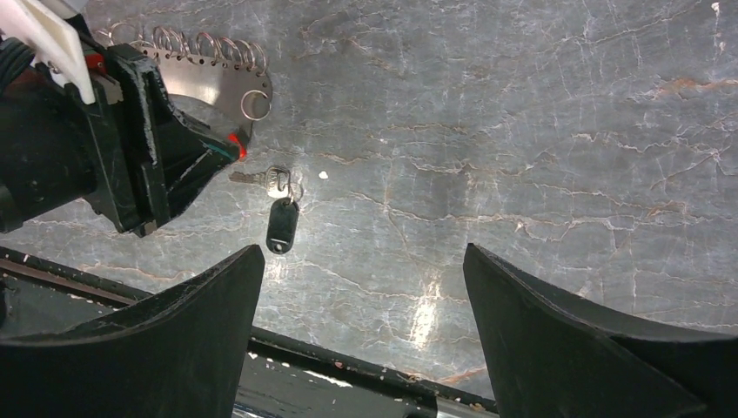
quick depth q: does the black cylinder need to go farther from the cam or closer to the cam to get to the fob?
Farther
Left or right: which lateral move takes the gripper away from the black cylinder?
Right
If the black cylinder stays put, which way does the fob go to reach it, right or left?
Left
